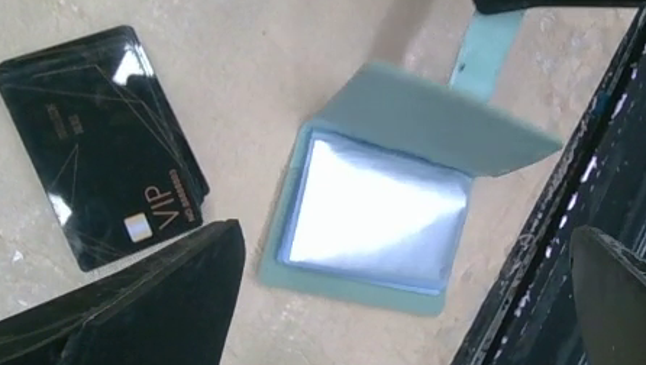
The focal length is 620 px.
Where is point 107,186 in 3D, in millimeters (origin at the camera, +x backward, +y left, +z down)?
(-292, 91, 1)

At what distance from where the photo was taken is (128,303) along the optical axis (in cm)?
10.1

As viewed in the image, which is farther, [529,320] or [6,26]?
[529,320]

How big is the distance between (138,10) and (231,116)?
0.205 feet

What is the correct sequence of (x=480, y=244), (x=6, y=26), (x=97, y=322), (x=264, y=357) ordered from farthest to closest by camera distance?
(x=480, y=244) → (x=264, y=357) → (x=6, y=26) → (x=97, y=322)

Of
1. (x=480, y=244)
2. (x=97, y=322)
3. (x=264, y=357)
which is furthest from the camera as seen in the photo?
(x=480, y=244)

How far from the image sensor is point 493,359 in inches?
14.29

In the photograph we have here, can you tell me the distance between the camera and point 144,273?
115 millimetres

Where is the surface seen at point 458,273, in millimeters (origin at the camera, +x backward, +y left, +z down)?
(-353, -78, 52)

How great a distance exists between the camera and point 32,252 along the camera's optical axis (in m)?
0.298

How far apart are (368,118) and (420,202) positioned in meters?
0.072

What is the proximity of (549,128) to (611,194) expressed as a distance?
0.206 feet

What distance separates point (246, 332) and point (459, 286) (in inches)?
4.69

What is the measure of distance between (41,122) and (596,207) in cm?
30.1

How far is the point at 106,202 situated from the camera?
0.962ft

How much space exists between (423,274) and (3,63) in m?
0.222

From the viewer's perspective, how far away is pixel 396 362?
1.149ft

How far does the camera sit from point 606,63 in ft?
1.190

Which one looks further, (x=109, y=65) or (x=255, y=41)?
(x=255, y=41)

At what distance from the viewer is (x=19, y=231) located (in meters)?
0.296

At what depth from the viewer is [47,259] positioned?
0.986ft

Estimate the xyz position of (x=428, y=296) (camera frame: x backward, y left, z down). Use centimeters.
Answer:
(-34.9, -6.0, 6.4)

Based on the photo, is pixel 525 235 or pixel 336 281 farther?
pixel 525 235
